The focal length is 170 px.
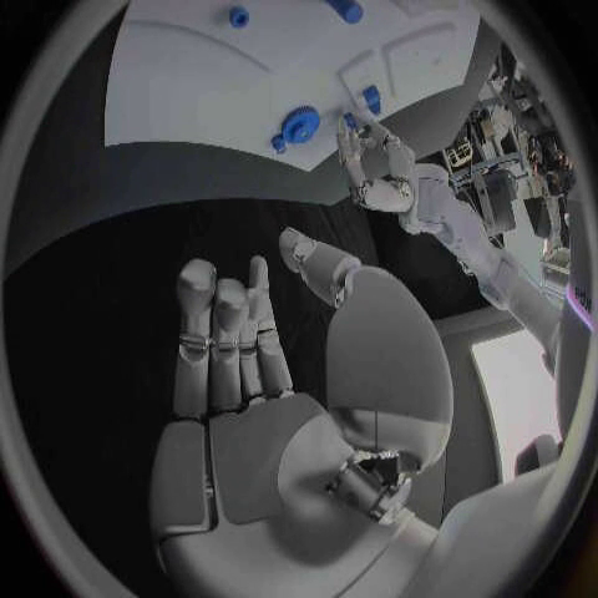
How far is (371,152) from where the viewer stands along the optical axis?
14.66 inches

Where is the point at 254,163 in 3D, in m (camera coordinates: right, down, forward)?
(-0.072, -0.197, 0.263)

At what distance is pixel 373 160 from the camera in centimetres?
42.6

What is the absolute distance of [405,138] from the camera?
0.320 m

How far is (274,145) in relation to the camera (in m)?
0.216

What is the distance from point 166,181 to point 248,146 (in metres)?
0.132

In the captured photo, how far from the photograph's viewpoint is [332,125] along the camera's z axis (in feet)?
0.752

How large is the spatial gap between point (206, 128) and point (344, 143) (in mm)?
205

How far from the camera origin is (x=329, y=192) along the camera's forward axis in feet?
2.003

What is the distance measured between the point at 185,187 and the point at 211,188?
5.5 cm

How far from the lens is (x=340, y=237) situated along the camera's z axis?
5.699 ft

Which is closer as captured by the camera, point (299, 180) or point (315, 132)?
point (315, 132)

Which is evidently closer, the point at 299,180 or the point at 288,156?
the point at 288,156

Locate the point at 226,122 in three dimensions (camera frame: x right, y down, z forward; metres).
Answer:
(-0.083, -0.171, 0.150)

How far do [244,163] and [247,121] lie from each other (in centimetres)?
9.1

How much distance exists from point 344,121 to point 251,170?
0.182m

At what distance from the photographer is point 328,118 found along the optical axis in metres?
0.211

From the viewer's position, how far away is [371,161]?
43.4 cm

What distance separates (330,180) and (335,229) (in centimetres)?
125.8

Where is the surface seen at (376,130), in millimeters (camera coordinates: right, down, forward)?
(138, -226, 205)
